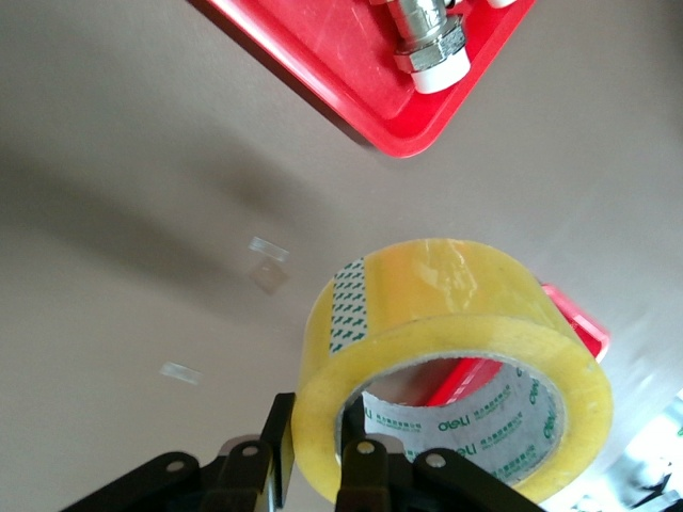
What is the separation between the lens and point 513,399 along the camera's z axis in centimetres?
17.7

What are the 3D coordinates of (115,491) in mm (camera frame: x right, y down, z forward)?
(-56, 56, 100)

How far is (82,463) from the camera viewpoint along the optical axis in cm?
35.4

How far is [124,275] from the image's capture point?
297 millimetres

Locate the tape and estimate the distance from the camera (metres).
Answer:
(449,353), 0.121 metres

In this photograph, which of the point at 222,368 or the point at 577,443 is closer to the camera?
the point at 577,443

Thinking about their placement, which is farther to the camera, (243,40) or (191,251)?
(191,251)

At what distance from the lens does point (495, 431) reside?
17.7 cm

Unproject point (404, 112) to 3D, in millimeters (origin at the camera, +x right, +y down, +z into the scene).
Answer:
(47, -115, 322)

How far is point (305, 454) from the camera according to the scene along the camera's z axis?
0.465ft

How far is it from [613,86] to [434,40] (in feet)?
0.891

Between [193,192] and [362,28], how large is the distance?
16.5 cm

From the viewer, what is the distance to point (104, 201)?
270mm

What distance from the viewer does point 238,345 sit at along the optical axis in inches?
14.48

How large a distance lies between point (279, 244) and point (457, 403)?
19.7cm

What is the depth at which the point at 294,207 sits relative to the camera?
0.331 m

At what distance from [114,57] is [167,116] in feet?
0.136

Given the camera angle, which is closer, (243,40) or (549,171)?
(243,40)
